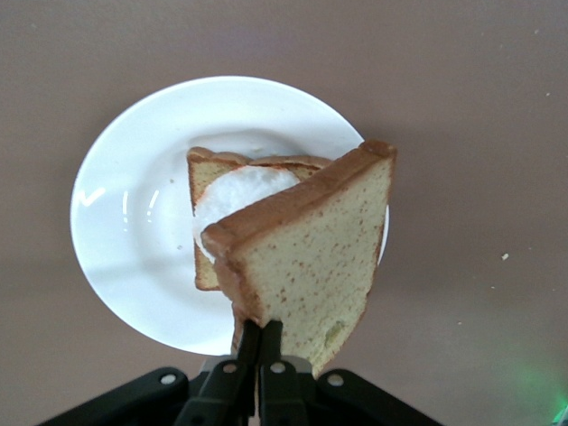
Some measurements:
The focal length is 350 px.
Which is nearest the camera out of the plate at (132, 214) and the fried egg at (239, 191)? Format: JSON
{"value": "fried egg"}
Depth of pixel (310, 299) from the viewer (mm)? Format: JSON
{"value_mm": 167}
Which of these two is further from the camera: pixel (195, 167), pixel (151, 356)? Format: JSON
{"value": "pixel (151, 356)"}
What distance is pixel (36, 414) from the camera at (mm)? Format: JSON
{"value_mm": 342}
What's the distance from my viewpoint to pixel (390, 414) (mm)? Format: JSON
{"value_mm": 93}
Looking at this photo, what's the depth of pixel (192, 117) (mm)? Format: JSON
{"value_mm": 223}
